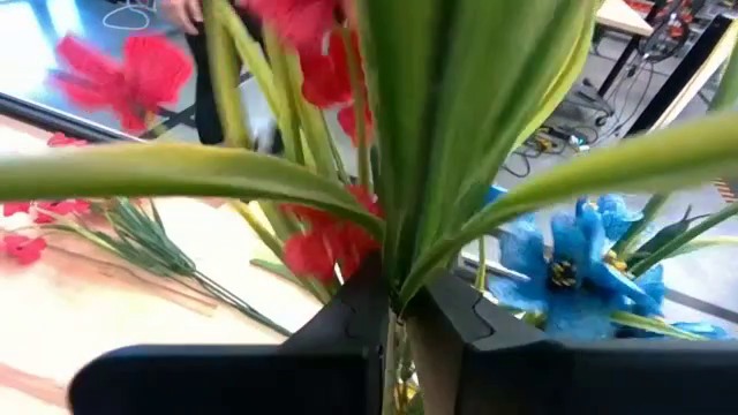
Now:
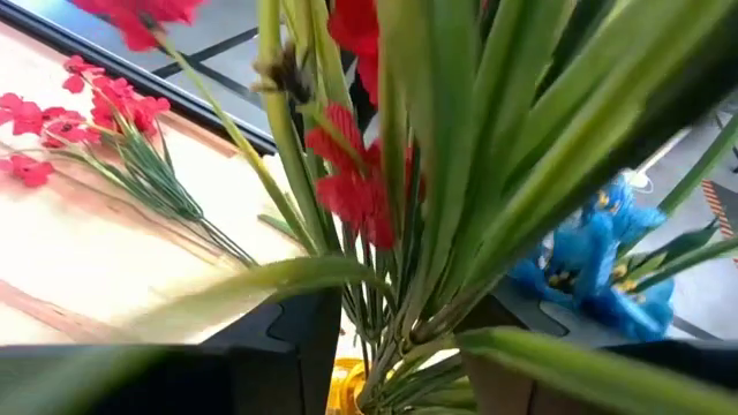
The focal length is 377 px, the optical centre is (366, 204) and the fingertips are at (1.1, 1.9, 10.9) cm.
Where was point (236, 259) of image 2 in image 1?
[232, 307]
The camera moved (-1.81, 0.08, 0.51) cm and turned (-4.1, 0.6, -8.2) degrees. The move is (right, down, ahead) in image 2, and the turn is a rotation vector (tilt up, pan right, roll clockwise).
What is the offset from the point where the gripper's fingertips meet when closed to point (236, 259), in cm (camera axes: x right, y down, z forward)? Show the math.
Same point in image 1: (232, 307)
Lens distortion: small
With the camera's turn undone = (232, 307) rotated by (4.1, -0.6, 8.2) degrees = (218, 259)
Disparity in x = 218 - 236 = -18 px
Pixels from centre = 218 - 366 = -148 px
Depth = (focal length · move right - pixels from centre · move ahead) / disparity = (377 · (-1.81) - (-148) · 0.51) / (-18) = (-682.37 - (-75.48)) / (-18) = -606.89 / (-18) = 33.7 cm
Right of the camera = (x - centre x) · depth / focal length = (236 - 366) · 33.7 / 377 = -11.6 cm
Down from the camera = (y - centre y) · depth / focal length = (259 - 204) · 33.7 / 377 = 4.9 cm
From the fingertips = (right, down, depth) - fingertips = (-11.6, 4.9, 33.7) - (1.1, 1.9, 10.9) = (-12.7, 3.0, 22.8) cm
Between the fingers? no
